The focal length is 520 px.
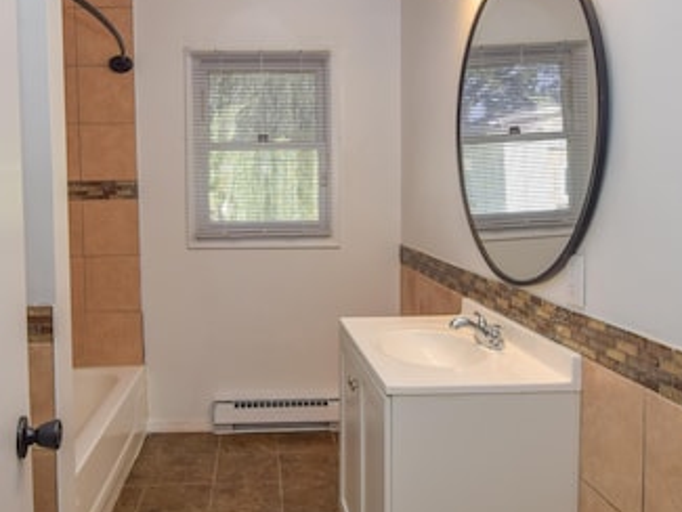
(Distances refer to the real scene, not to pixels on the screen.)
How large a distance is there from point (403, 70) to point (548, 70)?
1.46 m

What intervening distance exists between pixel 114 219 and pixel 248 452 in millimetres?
1396

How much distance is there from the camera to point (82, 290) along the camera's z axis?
2662 mm

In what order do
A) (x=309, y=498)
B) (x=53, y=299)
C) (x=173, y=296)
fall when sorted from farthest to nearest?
(x=173, y=296) → (x=309, y=498) → (x=53, y=299)

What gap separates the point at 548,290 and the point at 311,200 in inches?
63.4

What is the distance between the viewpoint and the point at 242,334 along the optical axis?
112 inches

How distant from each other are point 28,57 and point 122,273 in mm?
1627

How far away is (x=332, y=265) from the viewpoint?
2.86 meters

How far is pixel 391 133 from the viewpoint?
2.82 m

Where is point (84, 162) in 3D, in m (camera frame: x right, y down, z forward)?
(-1.38, -0.50, 2.58)

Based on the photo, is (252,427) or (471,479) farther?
(252,427)

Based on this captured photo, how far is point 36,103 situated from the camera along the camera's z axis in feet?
4.13

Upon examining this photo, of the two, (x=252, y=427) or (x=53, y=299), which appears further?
(x=252, y=427)

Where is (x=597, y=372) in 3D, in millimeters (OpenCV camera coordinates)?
(563, 255, 1302)

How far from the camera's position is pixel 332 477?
2.48 meters

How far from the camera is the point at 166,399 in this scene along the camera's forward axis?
279 cm

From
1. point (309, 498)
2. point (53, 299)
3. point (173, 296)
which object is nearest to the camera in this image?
point (53, 299)

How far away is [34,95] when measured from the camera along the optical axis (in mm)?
1256

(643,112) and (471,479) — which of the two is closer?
(643,112)

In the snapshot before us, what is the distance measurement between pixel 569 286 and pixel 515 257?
0.24m

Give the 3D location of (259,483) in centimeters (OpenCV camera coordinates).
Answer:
(-39, 101, 238)

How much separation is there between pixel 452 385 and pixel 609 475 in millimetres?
362

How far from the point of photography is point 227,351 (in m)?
2.83
